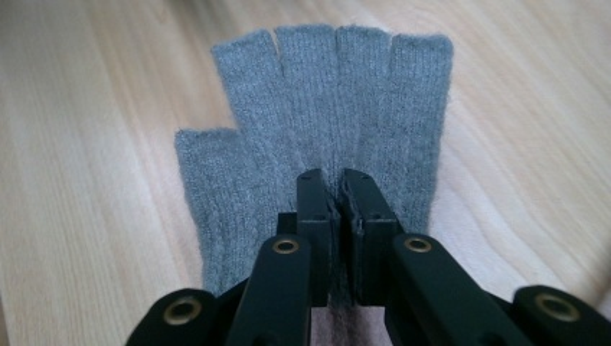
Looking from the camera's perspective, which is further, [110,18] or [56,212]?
[110,18]

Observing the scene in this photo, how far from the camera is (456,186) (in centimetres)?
16.3

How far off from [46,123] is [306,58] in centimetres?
16.8

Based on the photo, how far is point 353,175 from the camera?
9.0cm

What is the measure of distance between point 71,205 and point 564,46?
11.59 inches

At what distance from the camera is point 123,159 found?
17.1 cm

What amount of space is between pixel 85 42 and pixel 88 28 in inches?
0.43

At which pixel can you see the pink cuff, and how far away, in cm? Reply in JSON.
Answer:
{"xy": [346, 326], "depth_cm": 9.3}

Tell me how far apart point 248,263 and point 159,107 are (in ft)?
0.418

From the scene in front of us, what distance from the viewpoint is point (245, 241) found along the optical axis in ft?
0.306

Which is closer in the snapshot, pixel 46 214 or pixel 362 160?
pixel 362 160

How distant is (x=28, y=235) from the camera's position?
0.528 feet

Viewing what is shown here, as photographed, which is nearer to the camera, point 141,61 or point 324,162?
point 324,162

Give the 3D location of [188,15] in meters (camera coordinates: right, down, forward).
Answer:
(-0.074, -0.100, 0.198)

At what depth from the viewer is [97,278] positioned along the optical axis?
0.505ft

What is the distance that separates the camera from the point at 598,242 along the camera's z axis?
154 mm

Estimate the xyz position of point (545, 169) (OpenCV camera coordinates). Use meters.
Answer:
(0.128, -0.002, 0.165)

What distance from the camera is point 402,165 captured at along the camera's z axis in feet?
0.312
